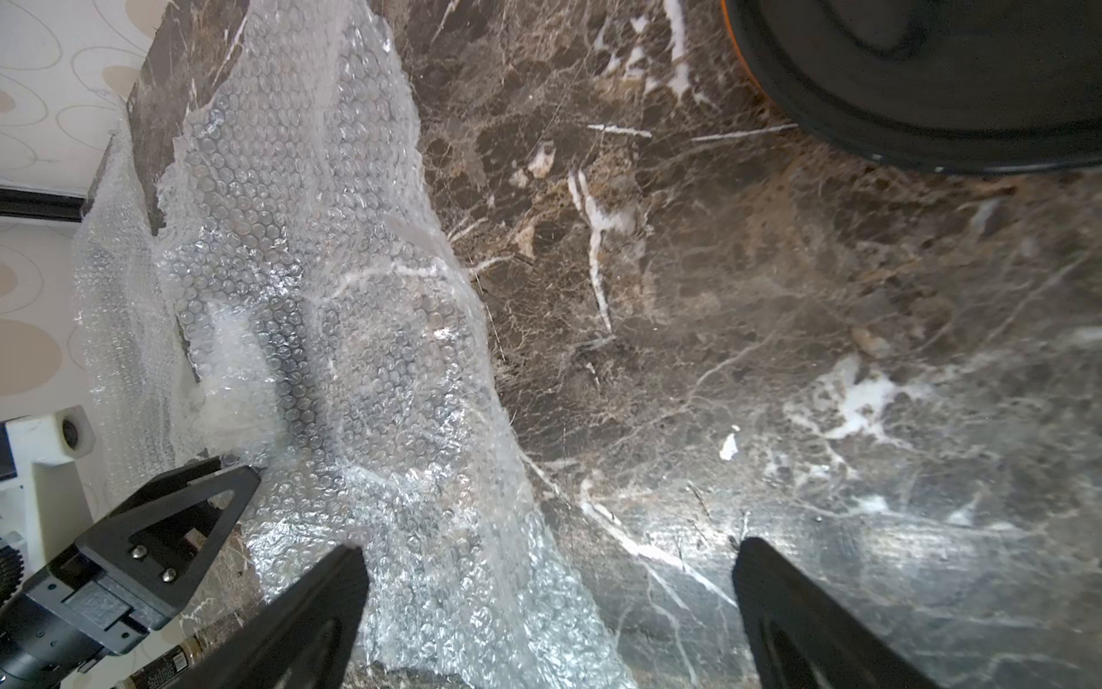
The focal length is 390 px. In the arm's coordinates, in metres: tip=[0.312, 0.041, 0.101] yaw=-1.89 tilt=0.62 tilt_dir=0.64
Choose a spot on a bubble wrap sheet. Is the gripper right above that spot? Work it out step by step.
Bubble wrap sheet: at (319, 293)
Going straight down, the gripper lands at: (655, 440)
Gap right in the image ≈ -0.258 m
Gap up in the image ≈ 0.059 m
Image right, in the arm's axes = (cos(yaw), sin(yaw)) = (cos(-1.89), sin(-1.89)) = (-0.314, -0.949)
Image up, in the arm's axes = (-sin(yaw), cos(yaw)) = (0.949, -0.314)
Move = gap right × image right + gap up × image up = -0.258 × (-0.314, -0.949) + 0.059 × (0.949, -0.314) = (0.137, 0.226) m
Goal = tip + move = (0.312, 0.041) + (0.137, 0.226) = (0.449, 0.267) m
Length of the move = √(0.137² + 0.226²) = 0.264 m
Lined up (within 0.02 m)? 0.264 ≥ 0.02, so no
